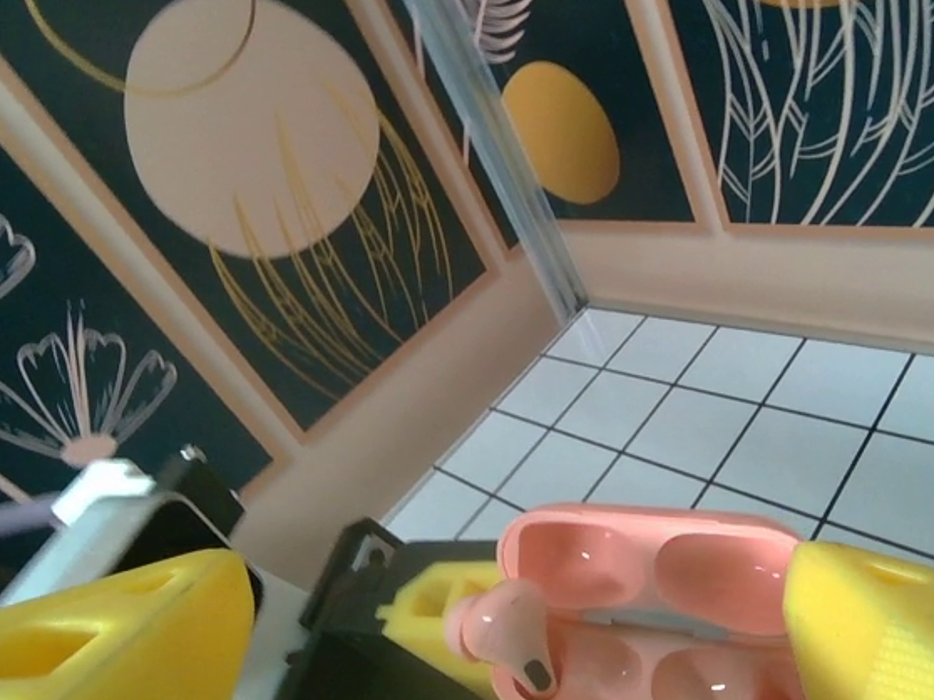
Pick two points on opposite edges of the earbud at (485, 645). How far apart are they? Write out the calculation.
Actual span ≈ 1.8 cm
Opposite edges: (453, 650), (546, 637)
Span in pixels = √((546 - 453)² + (650 - 637)²) = 94 px
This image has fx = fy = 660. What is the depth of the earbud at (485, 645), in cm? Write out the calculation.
Distance from the camera = focal length · actual span / span in pixels = 660 · 1.8 / 94 = 12.6 cm
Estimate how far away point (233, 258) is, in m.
0.658
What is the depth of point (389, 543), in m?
0.202
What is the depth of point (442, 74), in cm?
77.5
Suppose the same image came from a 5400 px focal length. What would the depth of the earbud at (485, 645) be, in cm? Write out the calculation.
Distance from the camera = focal length · actual span / span in pixels = 5400 · 1.8 / 94 = 103.4 cm
